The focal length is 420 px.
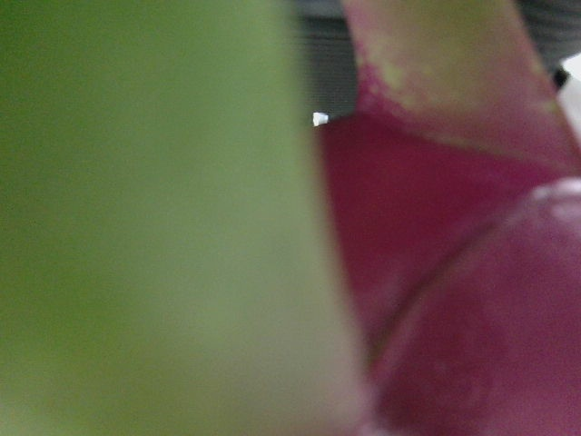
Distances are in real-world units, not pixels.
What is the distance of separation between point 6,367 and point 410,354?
0.307 ft

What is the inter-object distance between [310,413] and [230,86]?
83 mm

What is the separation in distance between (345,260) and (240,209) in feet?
0.122

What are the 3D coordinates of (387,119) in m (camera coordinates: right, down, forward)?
(0.031, -0.032, 0.139)

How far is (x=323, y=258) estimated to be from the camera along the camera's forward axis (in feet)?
0.359

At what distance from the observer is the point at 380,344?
0.120 m

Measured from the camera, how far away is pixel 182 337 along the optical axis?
0.096 meters

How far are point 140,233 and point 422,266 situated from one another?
7.9cm

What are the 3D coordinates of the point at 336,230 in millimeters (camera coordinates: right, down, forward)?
(12, 4, 114)

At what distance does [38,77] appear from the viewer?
0.270 feet

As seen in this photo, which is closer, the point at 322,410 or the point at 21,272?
the point at 21,272

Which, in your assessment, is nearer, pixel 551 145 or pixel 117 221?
pixel 117 221

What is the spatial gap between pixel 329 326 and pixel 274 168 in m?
0.044

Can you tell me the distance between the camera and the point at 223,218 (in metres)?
0.093

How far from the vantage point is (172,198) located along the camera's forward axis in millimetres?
92

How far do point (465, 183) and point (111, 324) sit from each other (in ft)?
0.346

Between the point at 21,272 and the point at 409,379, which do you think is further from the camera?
the point at 409,379

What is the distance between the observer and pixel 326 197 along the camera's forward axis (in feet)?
0.402

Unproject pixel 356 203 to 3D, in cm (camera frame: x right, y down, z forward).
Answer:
(1.8, -0.3, 11.9)

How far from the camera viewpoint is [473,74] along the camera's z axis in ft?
0.382

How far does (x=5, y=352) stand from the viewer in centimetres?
8.4
